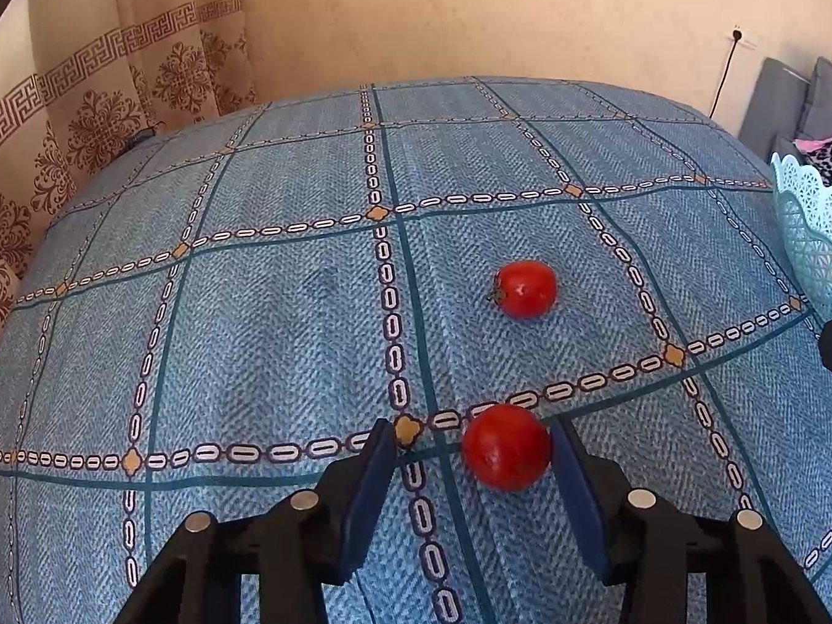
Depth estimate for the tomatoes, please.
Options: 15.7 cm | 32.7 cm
15.7 cm
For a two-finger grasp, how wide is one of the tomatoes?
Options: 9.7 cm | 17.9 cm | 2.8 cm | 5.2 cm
2.8 cm
